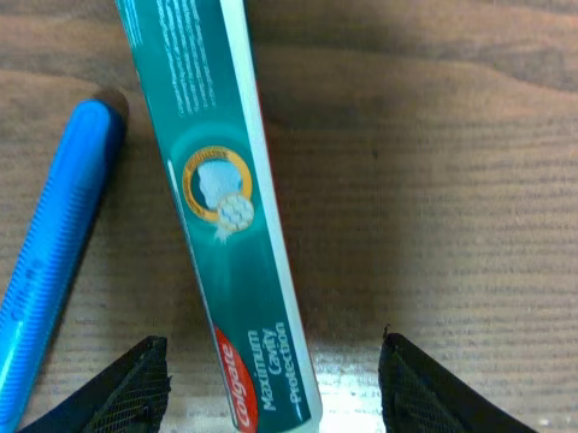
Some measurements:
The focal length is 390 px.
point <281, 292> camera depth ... 0.08 meters.
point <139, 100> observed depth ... 0.10 meters.
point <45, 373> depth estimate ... 0.10 meters.
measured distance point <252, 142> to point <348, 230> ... 0.04 meters.
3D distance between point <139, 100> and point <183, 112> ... 0.03 meters.
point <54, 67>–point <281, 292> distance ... 0.08 meters.
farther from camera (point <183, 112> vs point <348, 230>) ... Point <348, 230>.
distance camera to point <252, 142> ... 0.08 meters.
